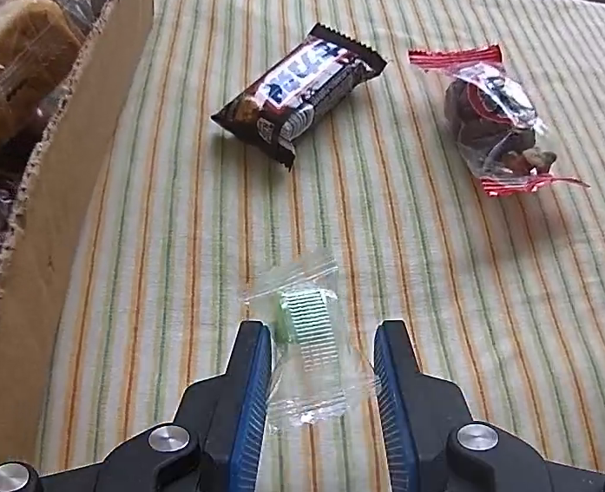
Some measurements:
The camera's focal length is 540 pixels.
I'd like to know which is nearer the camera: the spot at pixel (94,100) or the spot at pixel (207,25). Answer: spot at pixel (94,100)
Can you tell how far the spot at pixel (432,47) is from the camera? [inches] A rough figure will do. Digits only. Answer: 10
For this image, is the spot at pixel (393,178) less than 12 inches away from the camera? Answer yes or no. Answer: yes
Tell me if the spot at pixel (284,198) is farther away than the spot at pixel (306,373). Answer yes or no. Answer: yes
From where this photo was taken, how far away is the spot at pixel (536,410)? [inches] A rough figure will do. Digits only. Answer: 6
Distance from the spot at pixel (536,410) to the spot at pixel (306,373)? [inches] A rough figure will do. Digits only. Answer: 4
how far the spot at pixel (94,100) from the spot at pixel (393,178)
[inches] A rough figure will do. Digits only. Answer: 5
